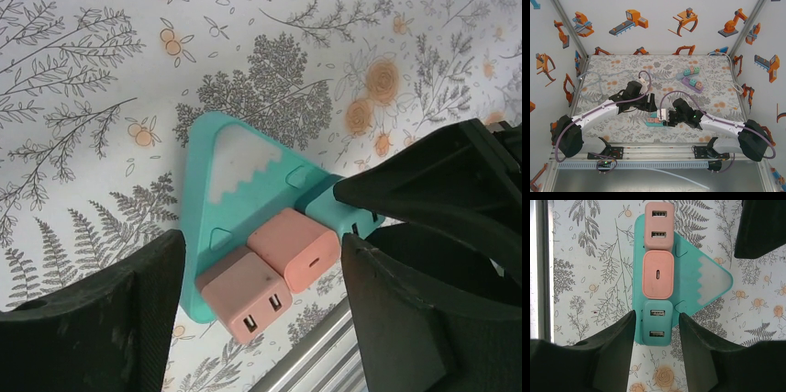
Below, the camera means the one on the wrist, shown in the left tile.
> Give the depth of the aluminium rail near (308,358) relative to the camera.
32.8 centimeters.
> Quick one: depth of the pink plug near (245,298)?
19.6 centimeters.
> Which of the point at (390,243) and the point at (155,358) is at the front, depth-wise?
The point at (155,358).
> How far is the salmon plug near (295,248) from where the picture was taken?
21.2 centimeters.
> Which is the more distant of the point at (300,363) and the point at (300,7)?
The point at (300,363).
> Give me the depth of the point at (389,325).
9.0 centimeters.
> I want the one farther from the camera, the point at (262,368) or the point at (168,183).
The point at (262,368).
